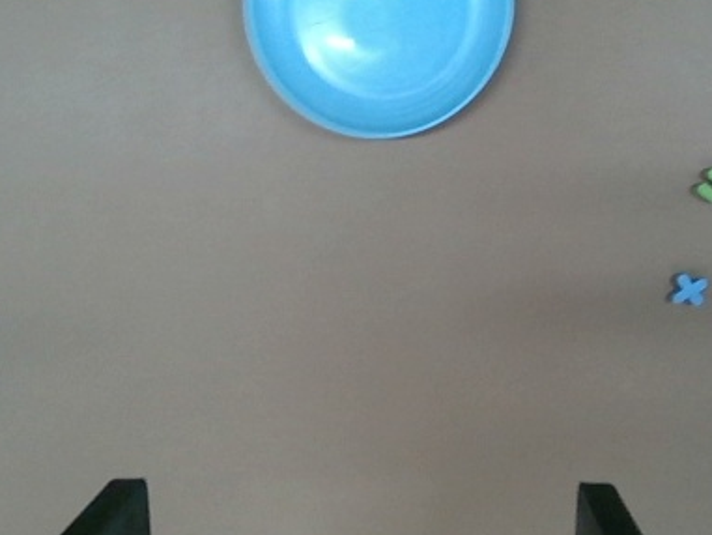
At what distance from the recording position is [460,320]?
1.974ft

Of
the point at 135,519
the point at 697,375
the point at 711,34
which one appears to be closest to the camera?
the point at 135,519

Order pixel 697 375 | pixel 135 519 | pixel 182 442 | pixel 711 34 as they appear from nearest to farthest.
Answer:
pixel 135 519, pixel 711 34, pixel 697 375, pixel 182 442

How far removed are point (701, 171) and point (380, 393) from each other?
0.321 meters

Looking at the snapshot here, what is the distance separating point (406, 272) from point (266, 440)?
193mm

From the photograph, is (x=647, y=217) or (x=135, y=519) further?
(x=647, y=217)

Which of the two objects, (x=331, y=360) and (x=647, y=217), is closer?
(x=647, y=217)

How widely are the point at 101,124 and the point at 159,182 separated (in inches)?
2.55

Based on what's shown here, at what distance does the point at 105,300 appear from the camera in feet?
2.054

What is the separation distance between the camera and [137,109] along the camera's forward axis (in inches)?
23.30

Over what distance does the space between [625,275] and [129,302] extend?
0.414 m

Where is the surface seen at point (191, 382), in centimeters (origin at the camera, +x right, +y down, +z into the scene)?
(-14.0, 9.8, 63.4)

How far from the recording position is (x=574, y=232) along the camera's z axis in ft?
1.898

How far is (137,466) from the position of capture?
25.77 inches

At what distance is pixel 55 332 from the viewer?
0.636 metres

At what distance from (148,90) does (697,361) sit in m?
0.504

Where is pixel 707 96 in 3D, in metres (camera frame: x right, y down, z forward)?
(0.277, -0.135, 0.548)

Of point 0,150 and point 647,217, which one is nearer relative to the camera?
point 647,217

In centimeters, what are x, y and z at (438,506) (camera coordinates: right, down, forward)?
(7.3, 20.9, 63.7)

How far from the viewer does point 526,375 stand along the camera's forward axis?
60.6cm

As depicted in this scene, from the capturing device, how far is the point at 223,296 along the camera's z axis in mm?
616

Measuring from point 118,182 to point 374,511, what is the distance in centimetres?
35.6

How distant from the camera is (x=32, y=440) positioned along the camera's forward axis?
2.158 ft
